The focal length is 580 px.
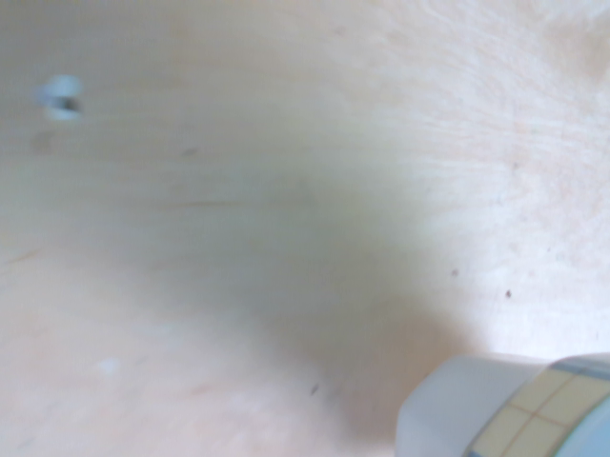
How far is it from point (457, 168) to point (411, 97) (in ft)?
0.092

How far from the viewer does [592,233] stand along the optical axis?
0.210 m

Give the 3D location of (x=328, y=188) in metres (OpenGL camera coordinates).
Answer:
(0.006, 0.010, -0.168)

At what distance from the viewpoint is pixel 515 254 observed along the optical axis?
198 mm

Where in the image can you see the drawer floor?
[239, 239]

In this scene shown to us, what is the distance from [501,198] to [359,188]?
54 millimetres

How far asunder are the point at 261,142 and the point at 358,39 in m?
0.041

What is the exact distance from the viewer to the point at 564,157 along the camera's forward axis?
20.5cm

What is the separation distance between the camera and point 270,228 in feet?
0.529

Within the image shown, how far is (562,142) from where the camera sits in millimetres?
204

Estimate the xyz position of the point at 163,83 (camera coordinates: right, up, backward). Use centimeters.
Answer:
(-3.6, 3.5, -14.6)

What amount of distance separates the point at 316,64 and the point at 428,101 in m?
0.039

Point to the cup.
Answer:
(510,410)

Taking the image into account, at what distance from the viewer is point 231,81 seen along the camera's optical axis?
153mm

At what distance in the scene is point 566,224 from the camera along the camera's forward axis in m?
0.207

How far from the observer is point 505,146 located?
0.193 m
